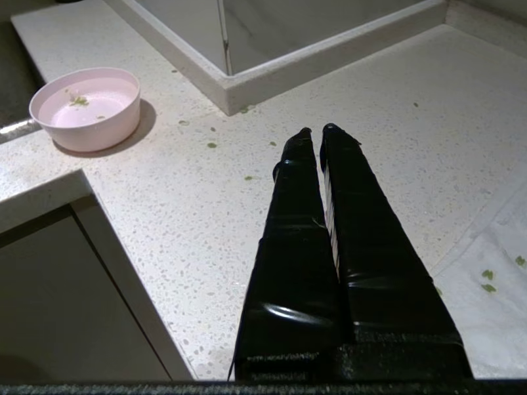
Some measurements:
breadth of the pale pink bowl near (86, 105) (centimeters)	12
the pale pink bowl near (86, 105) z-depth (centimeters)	54
